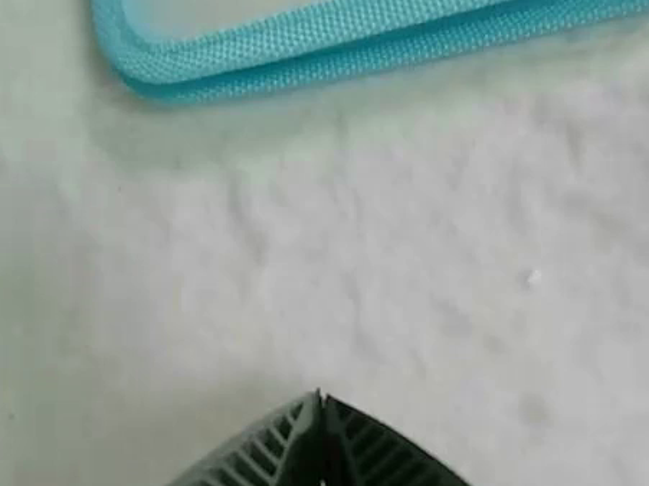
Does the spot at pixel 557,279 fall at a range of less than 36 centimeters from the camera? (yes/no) yes
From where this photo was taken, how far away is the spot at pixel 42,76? 18.1 centimeters
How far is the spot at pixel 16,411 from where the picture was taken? 16.6 centimeters
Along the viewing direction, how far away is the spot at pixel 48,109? 17.9 centimeters
